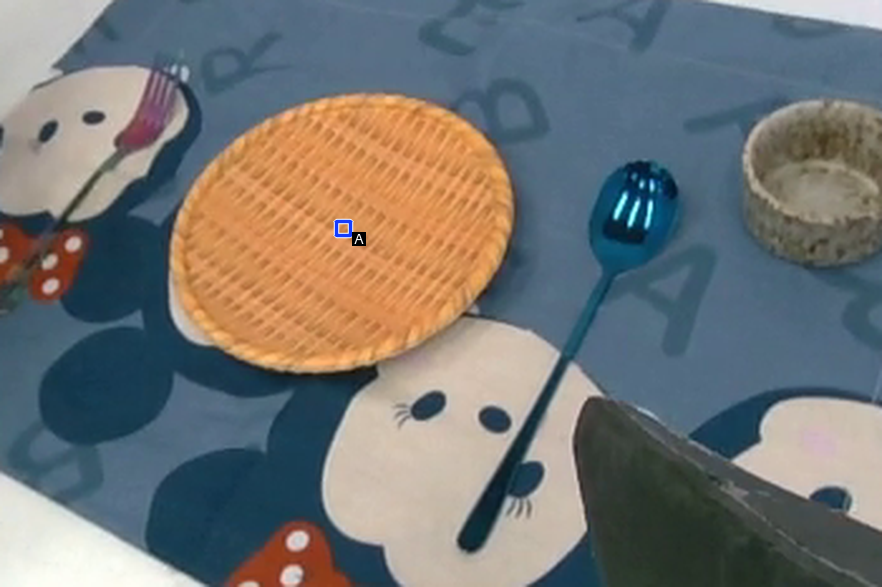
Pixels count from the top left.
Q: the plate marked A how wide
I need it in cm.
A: 17.9
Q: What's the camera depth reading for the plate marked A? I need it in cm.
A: 52.3
